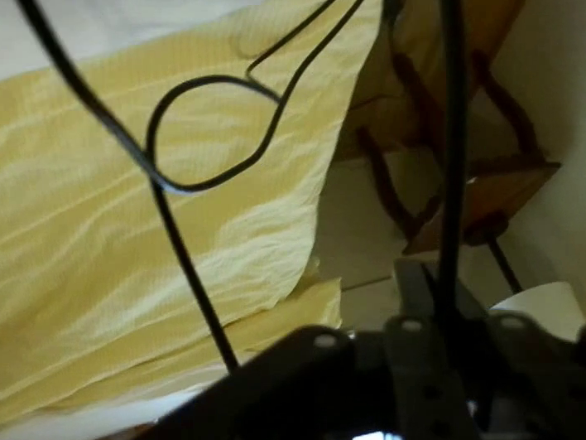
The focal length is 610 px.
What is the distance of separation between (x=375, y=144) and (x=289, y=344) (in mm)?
2041

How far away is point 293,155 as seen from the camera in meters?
0.773

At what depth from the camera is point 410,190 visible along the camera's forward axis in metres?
2.113

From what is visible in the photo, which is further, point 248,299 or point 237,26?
point 248,299

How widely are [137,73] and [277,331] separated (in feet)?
2.369

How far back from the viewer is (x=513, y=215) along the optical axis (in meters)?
2.033

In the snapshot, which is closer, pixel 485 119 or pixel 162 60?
pixel 162 60

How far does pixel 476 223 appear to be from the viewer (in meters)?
1.994

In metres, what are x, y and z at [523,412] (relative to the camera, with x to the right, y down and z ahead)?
(0.038, 0.032, 0.099)

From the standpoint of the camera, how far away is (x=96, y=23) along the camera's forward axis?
32.1 centimetres

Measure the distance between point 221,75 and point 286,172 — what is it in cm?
21.7

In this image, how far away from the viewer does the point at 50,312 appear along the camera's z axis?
34.76 inches

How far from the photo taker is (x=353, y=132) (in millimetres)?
2061

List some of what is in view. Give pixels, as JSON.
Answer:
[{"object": "cable", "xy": [453, 92]}]

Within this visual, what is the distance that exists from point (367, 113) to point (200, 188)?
1336mm

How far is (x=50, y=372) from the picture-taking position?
0.971m

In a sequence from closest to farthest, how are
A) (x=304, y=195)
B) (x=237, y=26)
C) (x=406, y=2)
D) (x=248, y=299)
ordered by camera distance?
(x=237, y=26)
(x=304, y=195)
(x=248, y=299)
(x=406, y=2)

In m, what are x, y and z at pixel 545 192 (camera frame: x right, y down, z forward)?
(0.792, -0.086, 1.877)
